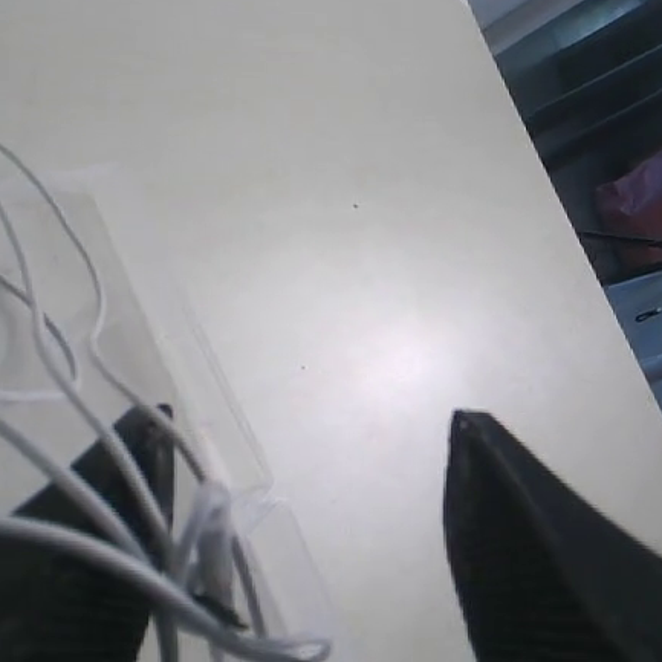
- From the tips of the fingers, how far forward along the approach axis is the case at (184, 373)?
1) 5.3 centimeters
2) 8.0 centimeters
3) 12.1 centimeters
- 2) 8.0 centimeters
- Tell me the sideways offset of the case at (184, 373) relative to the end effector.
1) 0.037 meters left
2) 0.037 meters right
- 1) 0.037 meters left
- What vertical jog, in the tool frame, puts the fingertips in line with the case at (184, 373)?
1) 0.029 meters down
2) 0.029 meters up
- 1) 0.029 meters down
